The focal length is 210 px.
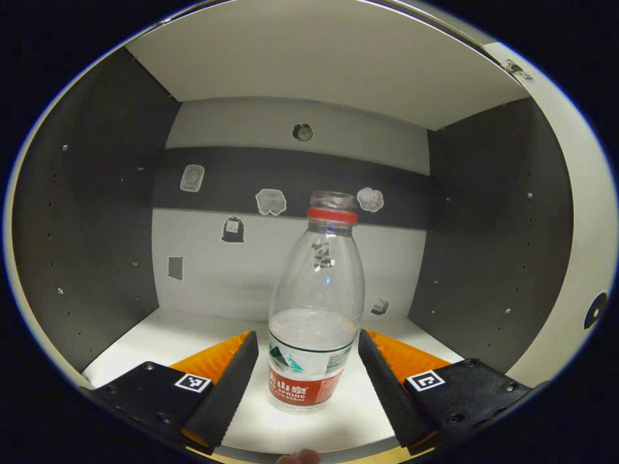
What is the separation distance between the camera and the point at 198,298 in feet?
0.994

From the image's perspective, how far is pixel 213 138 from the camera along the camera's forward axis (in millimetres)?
275

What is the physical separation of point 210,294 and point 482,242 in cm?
43.0

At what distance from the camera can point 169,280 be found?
29.0 cm

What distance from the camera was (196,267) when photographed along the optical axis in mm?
297

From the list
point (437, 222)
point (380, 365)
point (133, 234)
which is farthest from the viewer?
point (437, 222)

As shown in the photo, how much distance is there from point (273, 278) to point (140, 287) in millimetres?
227

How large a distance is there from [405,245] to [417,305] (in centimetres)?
13.9

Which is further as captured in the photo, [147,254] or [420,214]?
[420,214]

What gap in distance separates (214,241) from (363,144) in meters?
0.302

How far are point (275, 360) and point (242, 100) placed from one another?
0.400m

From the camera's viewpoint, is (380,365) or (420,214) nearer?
(380,365)

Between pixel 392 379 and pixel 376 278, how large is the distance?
0.274 meters

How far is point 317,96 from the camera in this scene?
277mm

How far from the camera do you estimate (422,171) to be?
331 millimetres

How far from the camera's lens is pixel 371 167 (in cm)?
31.6

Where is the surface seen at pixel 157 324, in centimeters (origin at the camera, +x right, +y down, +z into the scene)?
(-24.9, 17.0, 23.5)

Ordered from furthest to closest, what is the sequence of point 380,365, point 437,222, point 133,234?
point 437,222 > point 133,234 > point 380,365

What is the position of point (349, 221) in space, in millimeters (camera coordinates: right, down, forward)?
(22, -7, 114)

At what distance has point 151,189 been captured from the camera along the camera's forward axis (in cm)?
25.8

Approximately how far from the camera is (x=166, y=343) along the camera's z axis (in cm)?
19.5

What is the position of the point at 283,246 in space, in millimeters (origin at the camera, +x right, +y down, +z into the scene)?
(-40, 25, 312)

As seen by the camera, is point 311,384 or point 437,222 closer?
point 311,384
